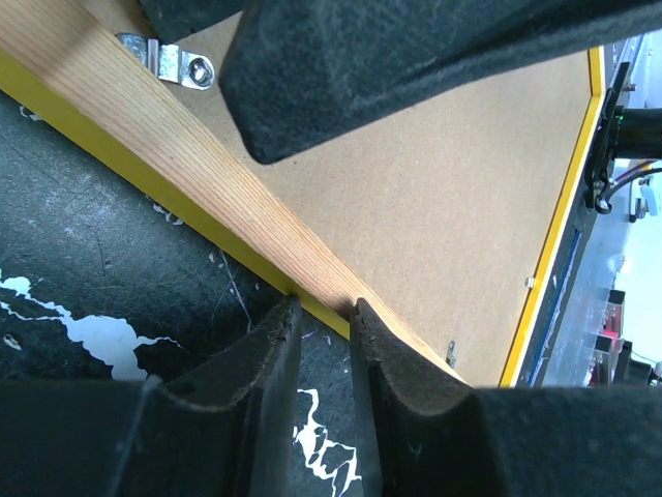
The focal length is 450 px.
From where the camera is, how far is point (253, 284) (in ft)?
0.456

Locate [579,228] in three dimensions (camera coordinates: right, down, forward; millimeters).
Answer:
(299, -24, 535)

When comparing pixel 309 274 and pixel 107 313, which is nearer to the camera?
pixel 107 313

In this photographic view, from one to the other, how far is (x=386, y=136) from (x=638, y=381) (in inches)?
46.99

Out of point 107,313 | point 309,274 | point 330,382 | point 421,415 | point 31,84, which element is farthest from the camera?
point 330,382

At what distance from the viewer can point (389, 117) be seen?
6.81 inches

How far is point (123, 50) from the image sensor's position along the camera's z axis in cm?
8.6

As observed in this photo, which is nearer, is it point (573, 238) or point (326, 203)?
point (326, 203)

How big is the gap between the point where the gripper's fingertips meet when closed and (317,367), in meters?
0.035

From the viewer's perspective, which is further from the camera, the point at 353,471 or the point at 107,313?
the point at 353,471

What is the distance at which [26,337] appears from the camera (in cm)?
9.2

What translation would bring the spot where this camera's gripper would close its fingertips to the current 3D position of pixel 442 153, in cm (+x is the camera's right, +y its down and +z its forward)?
(5.5, -6.3, 6.0)

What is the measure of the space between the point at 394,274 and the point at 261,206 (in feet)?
0.296

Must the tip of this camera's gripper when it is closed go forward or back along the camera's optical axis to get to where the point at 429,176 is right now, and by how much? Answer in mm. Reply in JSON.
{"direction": "forward", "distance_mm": 54}

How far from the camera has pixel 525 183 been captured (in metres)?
0.315

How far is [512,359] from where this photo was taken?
345 mm

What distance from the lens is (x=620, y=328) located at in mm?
952

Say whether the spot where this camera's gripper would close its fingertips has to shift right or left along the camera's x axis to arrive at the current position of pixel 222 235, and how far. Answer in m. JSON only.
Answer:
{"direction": "left", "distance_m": 0.025}

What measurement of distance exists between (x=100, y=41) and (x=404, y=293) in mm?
154

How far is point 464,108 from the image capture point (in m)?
0.222

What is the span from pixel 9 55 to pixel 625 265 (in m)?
1.188

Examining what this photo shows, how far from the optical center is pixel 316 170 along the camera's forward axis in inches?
5.60

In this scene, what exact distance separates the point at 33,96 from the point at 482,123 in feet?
0.702

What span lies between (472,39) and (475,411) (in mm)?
43

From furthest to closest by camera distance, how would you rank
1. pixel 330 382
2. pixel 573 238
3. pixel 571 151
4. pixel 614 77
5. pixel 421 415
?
pixel 614 77 > pixel 573 238 > pixel 571 151 > pixel 330 382 > pixel 421 415

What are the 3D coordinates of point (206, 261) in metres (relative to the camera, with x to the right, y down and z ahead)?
(-0.035, 0.004, 0.124)

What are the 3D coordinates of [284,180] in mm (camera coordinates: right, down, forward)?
(-14, -20, 132)
